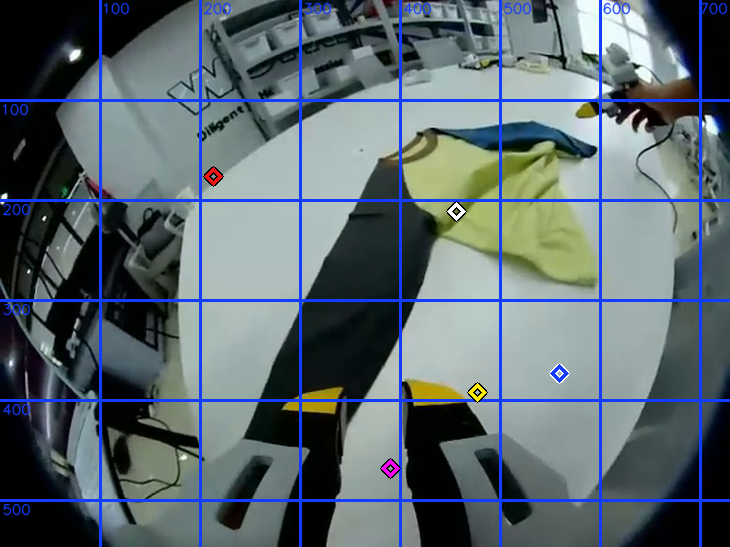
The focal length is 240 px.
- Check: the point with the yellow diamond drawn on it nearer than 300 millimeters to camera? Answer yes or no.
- yes
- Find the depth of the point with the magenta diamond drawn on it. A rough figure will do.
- The camera is 146 millimeters from the point with the magenta diamond drawn on it.
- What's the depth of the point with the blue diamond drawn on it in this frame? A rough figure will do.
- Close to 143 millimeters.
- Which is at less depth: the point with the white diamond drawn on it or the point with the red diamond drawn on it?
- The point with the white diamond drawn on it, it seems.
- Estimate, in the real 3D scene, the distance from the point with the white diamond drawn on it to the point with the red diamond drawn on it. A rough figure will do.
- Around 2541 millimeters.
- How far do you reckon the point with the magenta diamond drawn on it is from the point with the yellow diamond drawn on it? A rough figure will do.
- About 93 millimeters.
